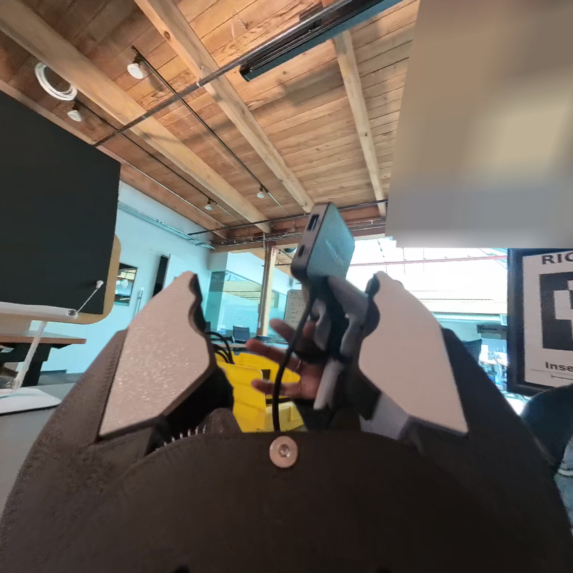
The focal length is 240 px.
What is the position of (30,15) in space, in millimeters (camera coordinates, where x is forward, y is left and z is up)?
(2091, 2226, 2356)

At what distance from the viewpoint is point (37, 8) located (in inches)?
82.40

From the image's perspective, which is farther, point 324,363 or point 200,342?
point 324,363

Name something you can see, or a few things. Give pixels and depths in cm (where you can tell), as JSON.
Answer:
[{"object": "yellow bin", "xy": [257, 397]}, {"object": "stand", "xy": [30, 355], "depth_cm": 45.1}, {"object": "grey table", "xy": [18, 434], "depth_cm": 30.6}, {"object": "switch", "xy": [328, 248], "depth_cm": 16.9}]

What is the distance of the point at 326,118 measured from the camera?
284.9 centimetres

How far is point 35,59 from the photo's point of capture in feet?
8.217

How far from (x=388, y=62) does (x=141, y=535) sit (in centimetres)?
320.6

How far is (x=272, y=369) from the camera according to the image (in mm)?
481

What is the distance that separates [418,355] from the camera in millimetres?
75

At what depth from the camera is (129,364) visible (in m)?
0.073

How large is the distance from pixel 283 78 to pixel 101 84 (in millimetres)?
1948

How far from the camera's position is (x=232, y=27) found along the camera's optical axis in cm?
208.5

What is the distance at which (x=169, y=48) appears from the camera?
7.536ft

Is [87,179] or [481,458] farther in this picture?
[87,179]

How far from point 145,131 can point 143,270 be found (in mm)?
2680

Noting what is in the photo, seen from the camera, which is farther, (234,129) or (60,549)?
(234,129)

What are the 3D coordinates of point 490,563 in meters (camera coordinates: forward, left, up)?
(0.037, -0.031, -0.042)

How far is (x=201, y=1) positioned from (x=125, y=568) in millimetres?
3093
